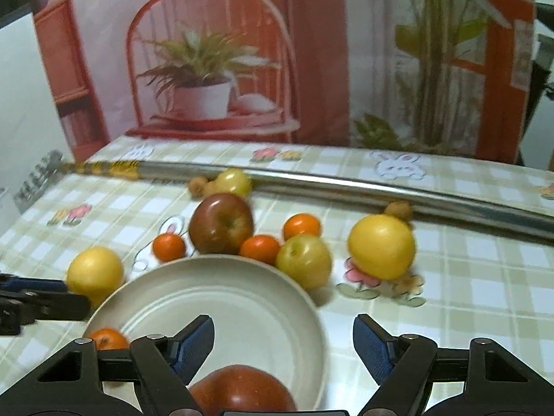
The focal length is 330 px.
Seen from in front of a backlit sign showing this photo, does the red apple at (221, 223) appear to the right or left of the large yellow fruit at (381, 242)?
left

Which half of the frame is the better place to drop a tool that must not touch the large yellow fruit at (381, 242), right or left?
left

